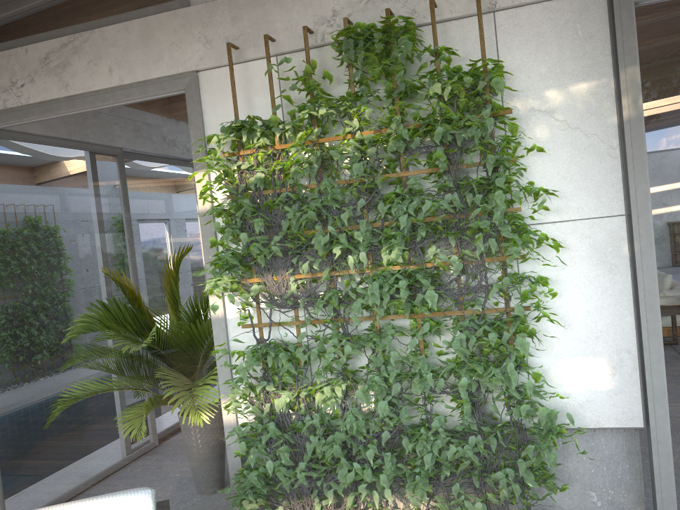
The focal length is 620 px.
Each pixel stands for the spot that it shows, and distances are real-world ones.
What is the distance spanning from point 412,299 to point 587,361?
0.83 meters

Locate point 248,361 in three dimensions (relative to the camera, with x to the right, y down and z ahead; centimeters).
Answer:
(-44, 51, 300)

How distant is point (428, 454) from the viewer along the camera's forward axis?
2.83m

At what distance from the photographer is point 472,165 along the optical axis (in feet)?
8.85

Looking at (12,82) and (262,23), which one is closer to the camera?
(262,23)

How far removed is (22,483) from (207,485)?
1278 mm

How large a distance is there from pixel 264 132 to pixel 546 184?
1338mm

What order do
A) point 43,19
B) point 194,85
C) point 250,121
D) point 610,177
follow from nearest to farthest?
1. point 610,177
2. point 250,121
3. point 194,85
4. point 43,19

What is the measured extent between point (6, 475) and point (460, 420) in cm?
287

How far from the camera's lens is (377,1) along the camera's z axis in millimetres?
2915

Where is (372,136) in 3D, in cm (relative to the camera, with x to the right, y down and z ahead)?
(15, -53, 278)

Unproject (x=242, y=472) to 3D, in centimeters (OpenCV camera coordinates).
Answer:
(-49, 110, 315)

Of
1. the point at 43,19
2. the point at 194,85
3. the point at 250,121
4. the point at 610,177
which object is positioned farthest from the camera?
the point at 43,19

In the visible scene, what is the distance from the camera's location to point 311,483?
305cm

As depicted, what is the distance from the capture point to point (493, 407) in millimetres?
2753

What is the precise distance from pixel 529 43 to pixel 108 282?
2.53 m

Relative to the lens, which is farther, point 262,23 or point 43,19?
point 43,19

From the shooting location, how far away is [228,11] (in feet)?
10.3

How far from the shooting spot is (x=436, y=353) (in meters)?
2.88

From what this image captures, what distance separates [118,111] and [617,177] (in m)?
2.57

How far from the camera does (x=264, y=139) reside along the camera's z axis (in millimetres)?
2975

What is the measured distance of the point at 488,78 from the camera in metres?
2.67

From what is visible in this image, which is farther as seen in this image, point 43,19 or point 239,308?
point 43,19
